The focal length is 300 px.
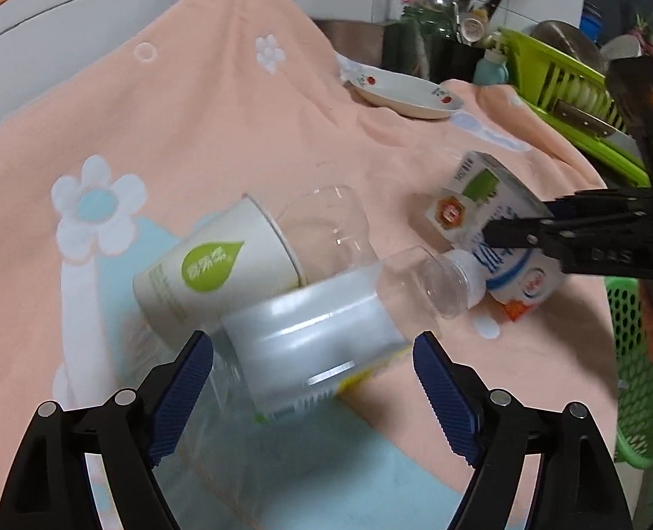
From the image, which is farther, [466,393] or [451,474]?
[451,474]

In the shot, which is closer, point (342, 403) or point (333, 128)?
point (342, 403)

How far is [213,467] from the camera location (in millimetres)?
129

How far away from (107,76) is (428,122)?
402mm

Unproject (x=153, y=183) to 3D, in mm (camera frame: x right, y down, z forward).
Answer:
(-165, -77, 249)

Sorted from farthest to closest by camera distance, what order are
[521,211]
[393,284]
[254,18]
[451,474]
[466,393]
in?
[254,18]
[393,284]
[521,211]
[451,474]
[466,393]

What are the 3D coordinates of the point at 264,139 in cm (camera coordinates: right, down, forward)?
(-6.5, -13.2, 29.7)

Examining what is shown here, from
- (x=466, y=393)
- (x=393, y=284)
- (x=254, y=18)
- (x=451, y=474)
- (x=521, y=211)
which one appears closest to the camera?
(x=466, y=393)

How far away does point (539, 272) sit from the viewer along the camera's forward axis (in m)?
0.16

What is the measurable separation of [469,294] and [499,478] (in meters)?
0.14

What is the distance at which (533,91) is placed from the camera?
35.3 cm

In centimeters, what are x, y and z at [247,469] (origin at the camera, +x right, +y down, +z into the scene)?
(-4.0, 10.9, 13.1)

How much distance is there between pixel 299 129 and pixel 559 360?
13.13 inches

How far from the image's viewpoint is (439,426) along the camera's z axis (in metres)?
0.15

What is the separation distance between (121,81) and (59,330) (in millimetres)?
231

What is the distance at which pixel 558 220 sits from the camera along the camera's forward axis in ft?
0.44

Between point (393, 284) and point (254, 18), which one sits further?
point (254, 18)

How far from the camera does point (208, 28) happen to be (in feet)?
0.76

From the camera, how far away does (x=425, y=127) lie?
361 millimetres

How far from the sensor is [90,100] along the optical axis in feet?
0.59

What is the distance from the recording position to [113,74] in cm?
19.1

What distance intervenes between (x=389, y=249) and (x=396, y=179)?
3.58 inches

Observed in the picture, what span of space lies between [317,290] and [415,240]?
11.2 cm
